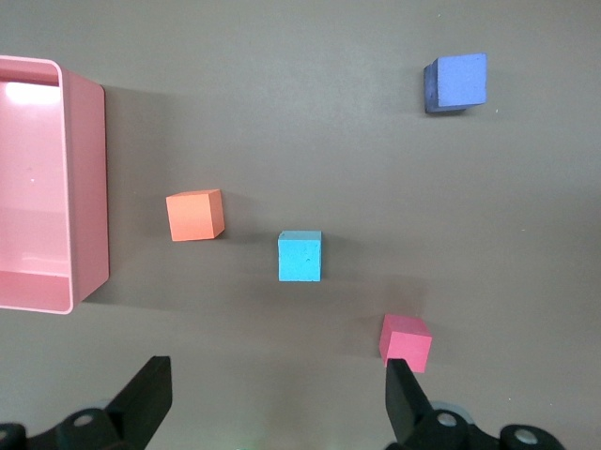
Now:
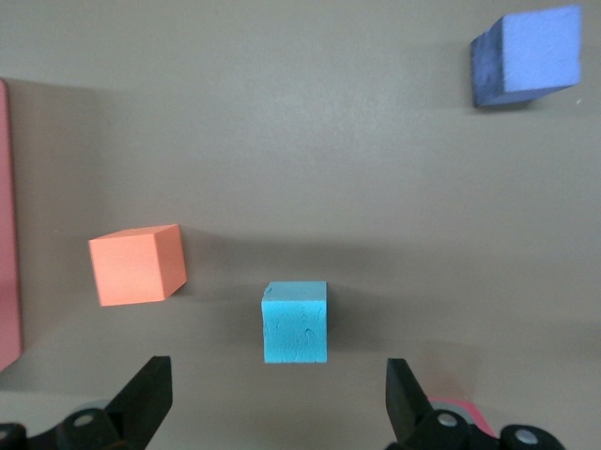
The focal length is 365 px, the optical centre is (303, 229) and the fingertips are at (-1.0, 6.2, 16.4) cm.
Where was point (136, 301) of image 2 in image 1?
[195, 238]
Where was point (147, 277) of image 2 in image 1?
[203, 222]
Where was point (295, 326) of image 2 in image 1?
[299, 257]
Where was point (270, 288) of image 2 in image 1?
[283, 234]
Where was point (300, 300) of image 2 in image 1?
[303, 239]
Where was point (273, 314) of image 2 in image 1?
[285, 248]
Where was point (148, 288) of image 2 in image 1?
[204, 229]
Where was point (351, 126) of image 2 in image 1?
[341, 124]
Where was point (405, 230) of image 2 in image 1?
[376, 197]
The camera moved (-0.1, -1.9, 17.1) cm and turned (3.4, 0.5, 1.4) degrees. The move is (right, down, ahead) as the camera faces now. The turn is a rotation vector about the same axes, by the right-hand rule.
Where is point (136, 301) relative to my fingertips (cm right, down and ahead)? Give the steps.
Match in image 1: (195, 238)
Lens distortion: small
Corrected for the turn = (195, 238) rotated by (-3.4, -0.5, -1.4) degrees = (192, 262)
Parallax in x = 192 - 136 = 56 px
Pixels from centre = 192 - 303 = -111 px
Depth = (focal length * move right - pixels from centre * move ahead) / parallax = (365 * (-0.1) - (-111) * 17.1) / 56 = (-36.5 - (-1898.1)) / 56 = 1861.6 / 56 = 33.2 cm
Right of the camera = (x - centre x) * depth / focal length = (136 - 303) * 33.2 / 365 = -15.2 cm
Down from the camera = (y - centre y) * depth / focal length = (301 - 229) * 33.2 / 365 = 6.5 cm
From the fingertips = (right, down, depth) - fingertips = (-15.2, 6.5, 33.2) - (-1.0, 6.2, 16.4) = (-14.2, 0.3, 16.8) cm
Would closing now pinch that exact spot? no
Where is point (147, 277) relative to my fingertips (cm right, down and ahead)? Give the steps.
Match in image 1: (203, 222)
Lens distortion: small
Corrected for the turn = (203, 222) rotated by (-3.4, -0.5, -1.4) degrees = (200, 246)
Parallax in x = 200 - 147 = 53 px
Pixels from centre = 200 - 303 = -103 px
Depth = (focal length * move right - pixels from centre * move ahead) / parallax = (365 * (-0.1) - (-103) * 17.1) / 53 = (-36.5 - (-1761.3)) / 53 = 1724.8 / 53 = 32.5 cm
Right of the camera = (x - centre x) * depth / focal length = (147 - 303) * 32.5 / 365 = -13.9 cm
Down from the camera = (y - centre y) * depth / focal length = (277 - 229) * 32.5 / 365 = 4.3 cm
From the fingertips = (right, down, depth) - fingertips = (-13.9, 4.3, 32.5) - (-1.0, 6.2, 16.4) = (-12.9, -1.9, 16.1) cm
Would closing now pinch that exact spot? no
